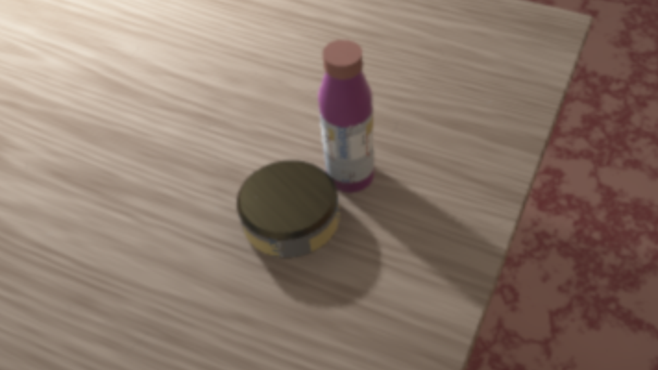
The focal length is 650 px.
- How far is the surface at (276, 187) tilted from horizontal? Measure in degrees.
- 0 degrees
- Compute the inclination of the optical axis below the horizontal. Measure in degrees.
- 50 degrees
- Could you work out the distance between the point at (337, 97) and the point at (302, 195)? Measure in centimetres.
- 9.0 cm
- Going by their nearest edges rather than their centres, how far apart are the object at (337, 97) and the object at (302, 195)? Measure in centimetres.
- 0.8 cm
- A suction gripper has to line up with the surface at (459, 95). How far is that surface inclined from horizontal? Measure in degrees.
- 0 degrees
